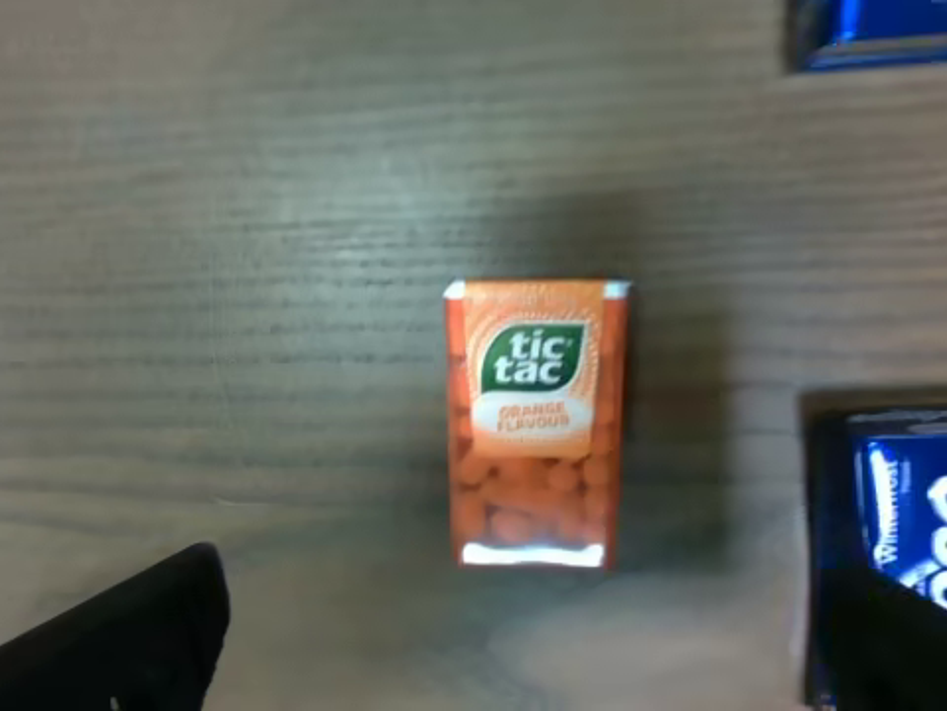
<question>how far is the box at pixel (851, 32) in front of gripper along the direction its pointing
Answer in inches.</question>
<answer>2.7</answer>
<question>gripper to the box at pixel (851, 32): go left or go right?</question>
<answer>right</answer>
